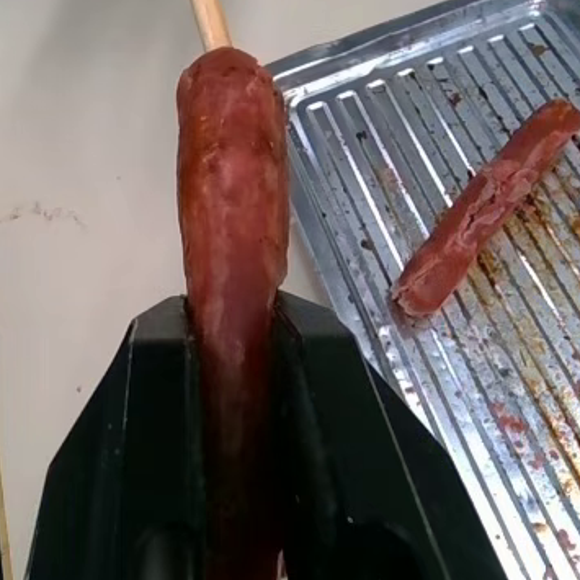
Question: Right or left: which direction should I push the sausage to close its gap with the photo's centre line?
Answer: Left

Question: If the sausage slid sideways at a constant speed, which way, right or left, would get it out of the photo later?
Answer: Left

